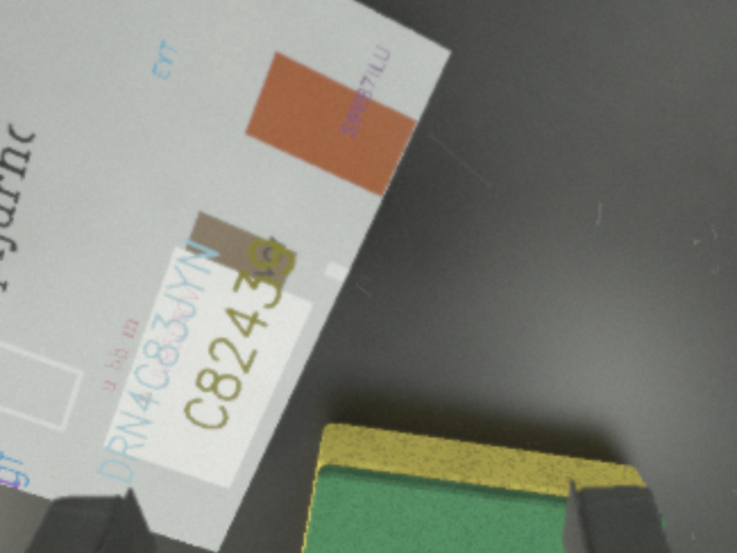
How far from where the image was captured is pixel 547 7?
7.14 inches

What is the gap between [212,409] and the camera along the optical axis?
0.597ft

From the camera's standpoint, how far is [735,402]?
8.62 inches

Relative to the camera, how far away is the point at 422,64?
0.500 feet

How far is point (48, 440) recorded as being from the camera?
0.186m
